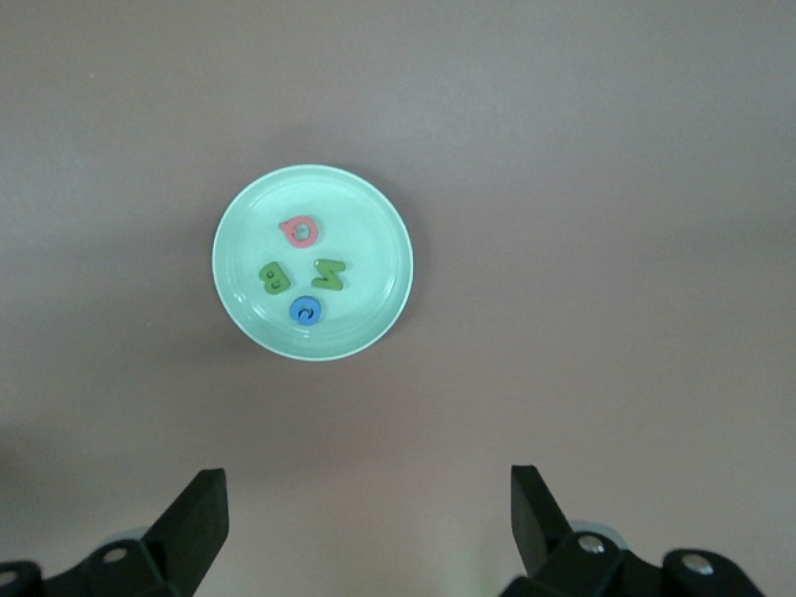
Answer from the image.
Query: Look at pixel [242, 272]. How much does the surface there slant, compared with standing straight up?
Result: 67 deg.
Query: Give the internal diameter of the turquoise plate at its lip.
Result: 188 millimeters.
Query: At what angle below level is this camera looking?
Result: 75 deg.
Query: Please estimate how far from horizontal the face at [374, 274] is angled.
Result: 3 deg.
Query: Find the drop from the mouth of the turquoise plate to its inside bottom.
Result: 21 millimeters.
